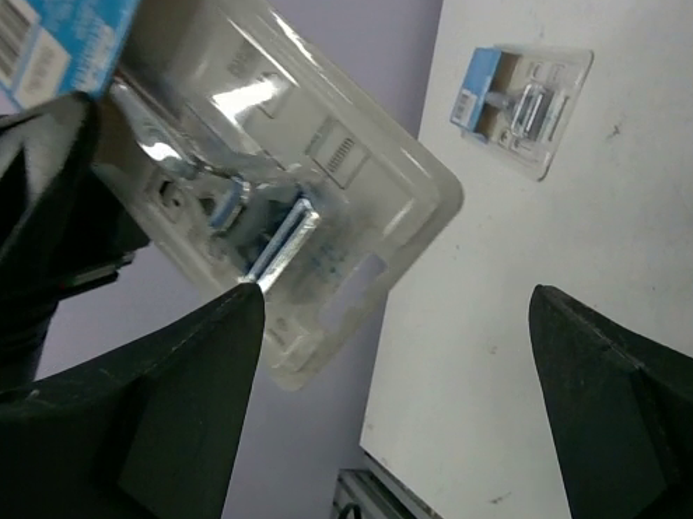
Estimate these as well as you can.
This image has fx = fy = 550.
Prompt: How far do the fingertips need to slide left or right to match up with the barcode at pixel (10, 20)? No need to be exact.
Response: Left: 14 centimeters

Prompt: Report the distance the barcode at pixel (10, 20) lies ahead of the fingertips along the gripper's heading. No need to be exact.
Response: 10 centimeters

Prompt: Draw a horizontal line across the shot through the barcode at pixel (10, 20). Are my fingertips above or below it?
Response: Below

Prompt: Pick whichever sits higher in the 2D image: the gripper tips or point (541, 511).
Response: The gripper tips

